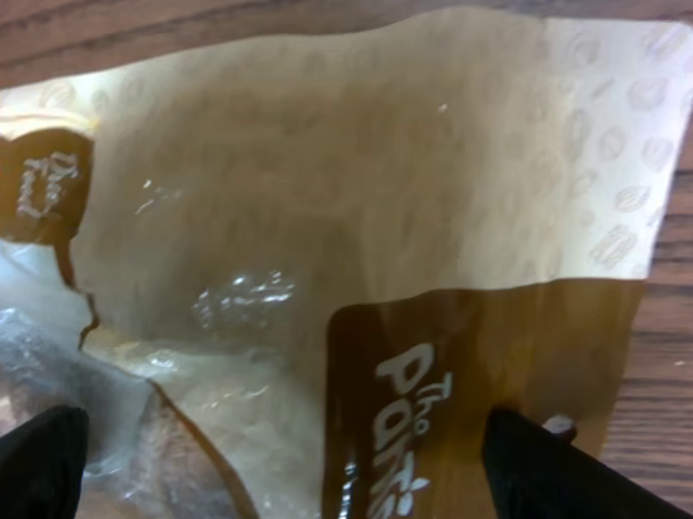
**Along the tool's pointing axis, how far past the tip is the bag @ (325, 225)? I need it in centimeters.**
1.3 centimeters

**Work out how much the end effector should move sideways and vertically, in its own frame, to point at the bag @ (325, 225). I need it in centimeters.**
0.7 centimeters to the right, 3.8 centimeters up

